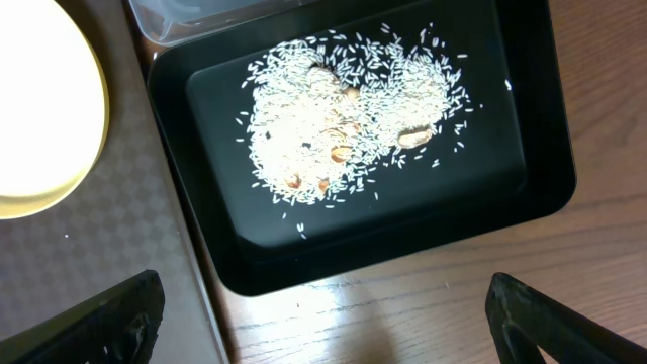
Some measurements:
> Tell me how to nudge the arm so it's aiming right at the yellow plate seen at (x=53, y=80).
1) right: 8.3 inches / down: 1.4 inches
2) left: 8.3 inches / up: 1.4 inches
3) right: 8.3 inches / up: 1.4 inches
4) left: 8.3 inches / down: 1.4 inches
2)
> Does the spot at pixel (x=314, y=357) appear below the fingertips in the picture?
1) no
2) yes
2)
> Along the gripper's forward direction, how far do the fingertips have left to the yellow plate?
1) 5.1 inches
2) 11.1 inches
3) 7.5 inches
3)
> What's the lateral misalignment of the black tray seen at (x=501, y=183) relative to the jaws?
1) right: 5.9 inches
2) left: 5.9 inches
1)
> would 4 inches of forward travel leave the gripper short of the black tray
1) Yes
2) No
1)
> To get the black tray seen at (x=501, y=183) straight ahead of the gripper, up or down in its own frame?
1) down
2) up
1)
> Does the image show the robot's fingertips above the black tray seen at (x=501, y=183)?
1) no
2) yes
1)
